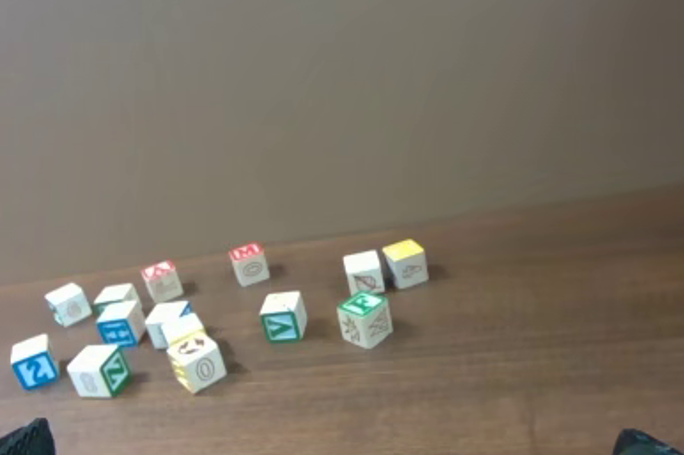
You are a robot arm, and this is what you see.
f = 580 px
The estimated depth of the green-faced cube at column 362, row 312 from the camera is 17 inches.
